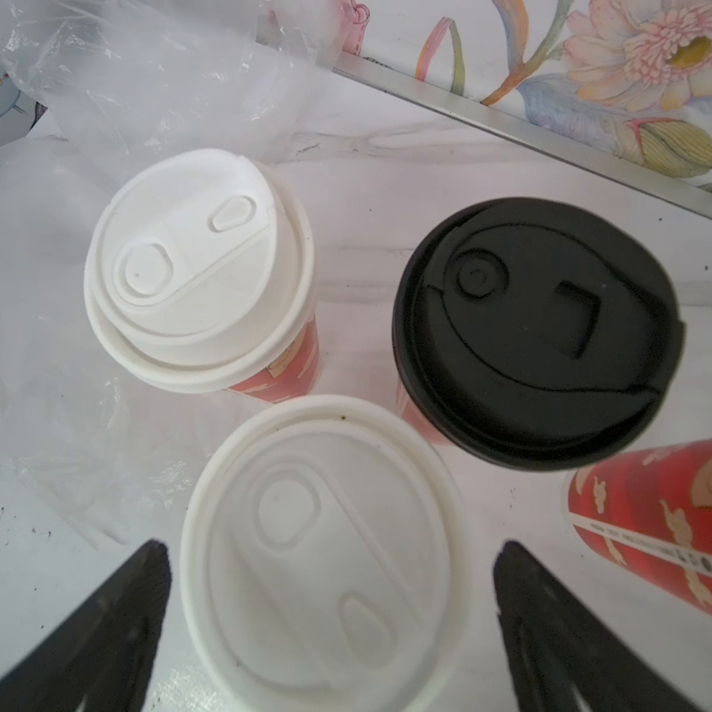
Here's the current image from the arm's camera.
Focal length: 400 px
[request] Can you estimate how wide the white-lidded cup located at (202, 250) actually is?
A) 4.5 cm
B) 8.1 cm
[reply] B
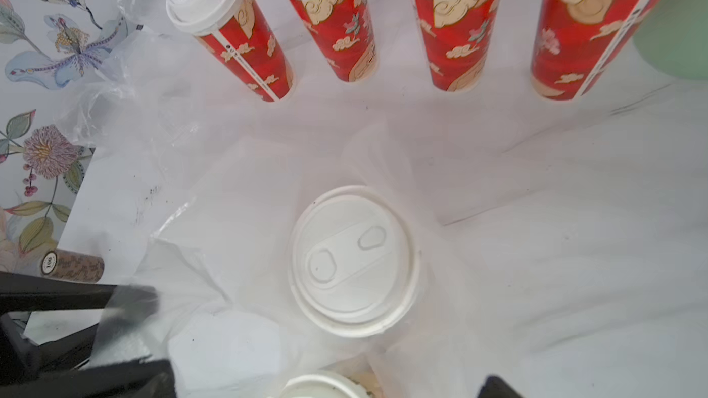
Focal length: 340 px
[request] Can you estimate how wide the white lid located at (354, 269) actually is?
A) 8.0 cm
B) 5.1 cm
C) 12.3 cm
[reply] A
